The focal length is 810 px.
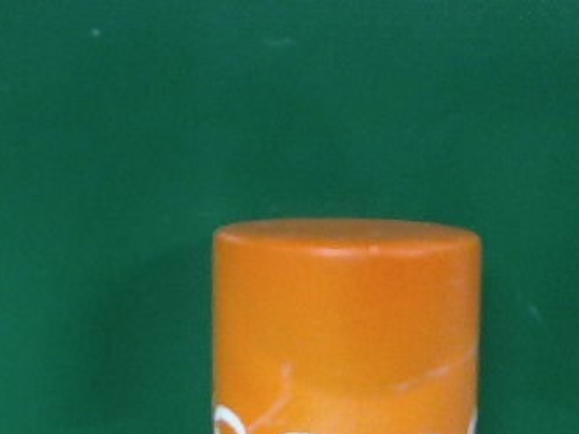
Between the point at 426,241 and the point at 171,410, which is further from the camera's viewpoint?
the point at 171,410

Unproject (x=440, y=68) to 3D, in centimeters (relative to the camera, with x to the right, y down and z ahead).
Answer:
(2.9, -2.8, 15.9)

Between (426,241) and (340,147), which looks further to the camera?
(340,147)

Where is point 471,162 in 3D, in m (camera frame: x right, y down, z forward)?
(0.035, -0.010, 0.161)

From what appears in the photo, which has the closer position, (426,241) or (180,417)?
(426,241)

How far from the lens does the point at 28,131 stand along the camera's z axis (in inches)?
5.96

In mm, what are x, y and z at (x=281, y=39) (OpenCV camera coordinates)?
(-2, -34, 155)

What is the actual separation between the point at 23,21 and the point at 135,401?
0.251 ft

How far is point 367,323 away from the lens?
0.120 meters

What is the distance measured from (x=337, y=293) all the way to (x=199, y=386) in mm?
52

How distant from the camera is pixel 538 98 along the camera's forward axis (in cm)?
16.1

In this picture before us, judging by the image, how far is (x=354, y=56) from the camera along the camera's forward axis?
0.157 m

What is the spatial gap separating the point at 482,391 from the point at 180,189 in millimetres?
72

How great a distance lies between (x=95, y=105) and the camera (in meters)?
0.153

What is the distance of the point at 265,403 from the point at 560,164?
3.07 inches

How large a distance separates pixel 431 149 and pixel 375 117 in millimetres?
12

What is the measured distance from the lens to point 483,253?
0.533ft

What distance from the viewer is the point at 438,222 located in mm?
161

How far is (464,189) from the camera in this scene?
0.161m

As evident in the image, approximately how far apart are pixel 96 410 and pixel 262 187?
55mm

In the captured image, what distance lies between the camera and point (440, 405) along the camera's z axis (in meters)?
0.126
